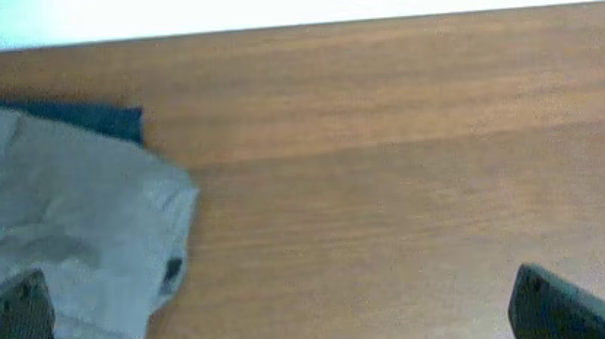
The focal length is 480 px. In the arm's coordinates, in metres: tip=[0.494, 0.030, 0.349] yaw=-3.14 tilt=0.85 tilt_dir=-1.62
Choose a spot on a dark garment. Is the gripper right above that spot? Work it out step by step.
Dark garment: at (110, 122)
Where the gripper would land: (260, 313)
Gap right in the image ≈ -0.145 m
Gap up in the image ≈ 0.164 m
Image right, in the arm's axes = (cos(yaw), sin(yaw)) = (cos(-3.14), sin(-3.14)) = (-1.000, -0.002)
Image up, in the arm's axes = (-sin(yaw), cos(yaw)) = (0.002, -1.000)
Move = gap right · image right + gap up · image up = -0.145 · (-1.000, -0.002) + 0.164 · (0.002, -1.000) = (0.145, -0.164) m
Target = tip + move = (0.494, 0.030) + (0.145, -0.164) = (0.639, -0.134) m
Length of the move = √(0.145² + (-0.164)²) = 0.219 m
Lined up (within 0.02 m)? 0.219 ≥ 0.02, so no
